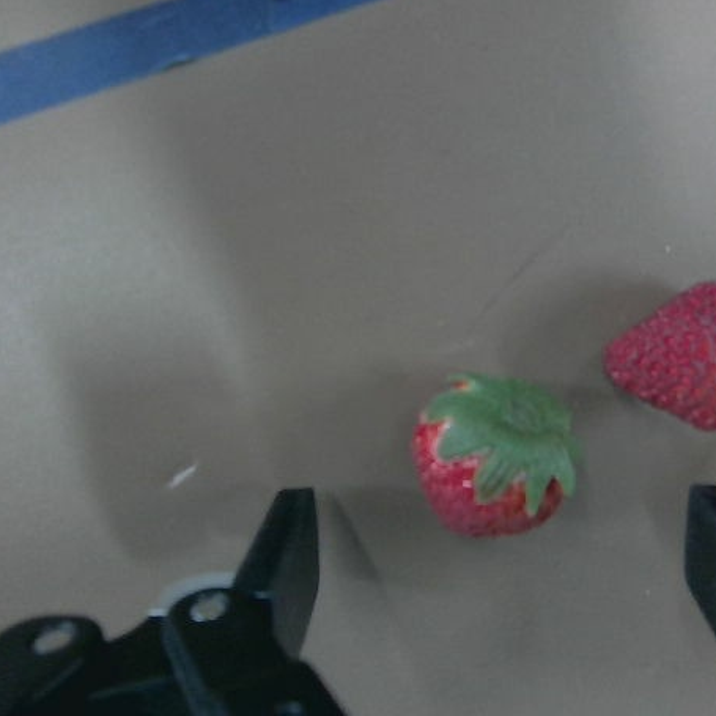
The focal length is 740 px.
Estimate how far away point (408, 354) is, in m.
0.148
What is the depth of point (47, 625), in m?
0.097
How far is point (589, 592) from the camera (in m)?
0.180
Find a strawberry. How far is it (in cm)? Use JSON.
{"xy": [494, 447], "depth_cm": 13.1}
